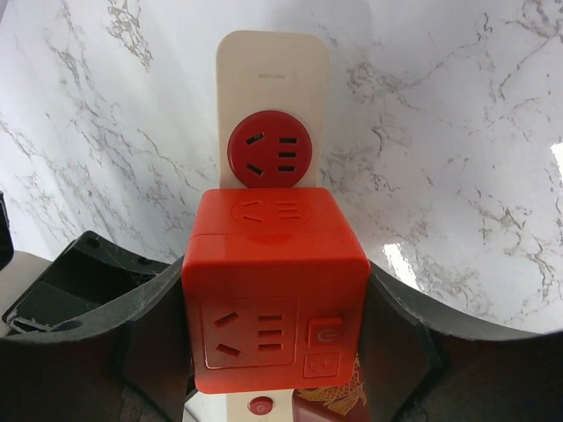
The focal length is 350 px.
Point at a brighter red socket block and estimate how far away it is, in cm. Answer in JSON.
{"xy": [276, 270], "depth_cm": 10.5}
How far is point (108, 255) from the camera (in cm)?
21.3
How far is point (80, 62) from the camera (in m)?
0.272
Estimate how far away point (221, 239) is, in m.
0.114
